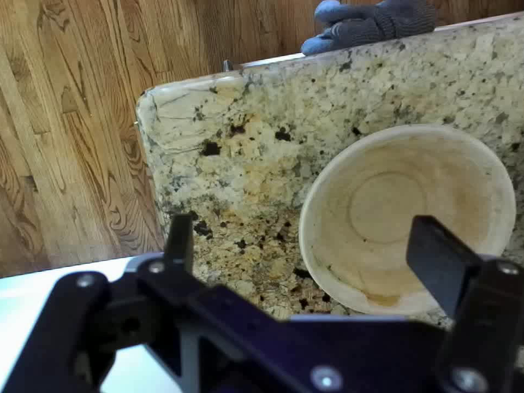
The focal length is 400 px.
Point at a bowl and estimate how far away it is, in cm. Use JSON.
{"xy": [418, 170], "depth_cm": 43.2}
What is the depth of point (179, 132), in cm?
43.0
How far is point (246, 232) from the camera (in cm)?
46.8
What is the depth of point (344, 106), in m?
0.42
